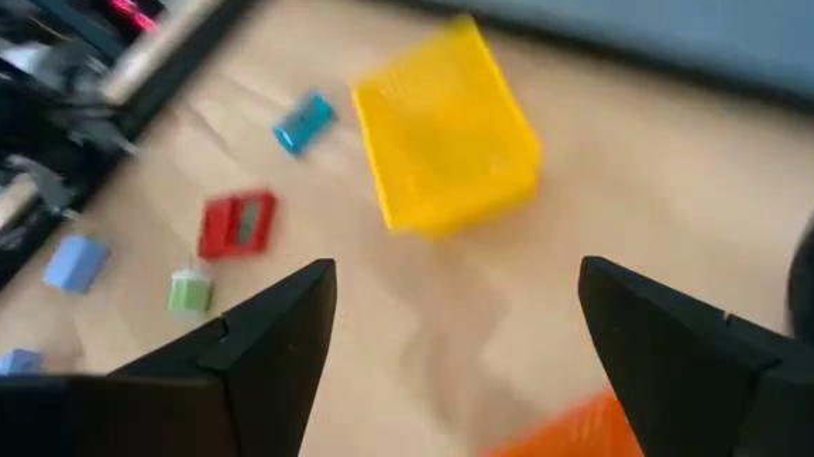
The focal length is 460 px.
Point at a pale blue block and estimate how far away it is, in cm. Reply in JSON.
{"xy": [78, 260], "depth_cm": 48.4}
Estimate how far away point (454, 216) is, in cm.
32.7
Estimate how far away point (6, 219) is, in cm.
61.2
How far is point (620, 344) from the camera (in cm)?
8.8
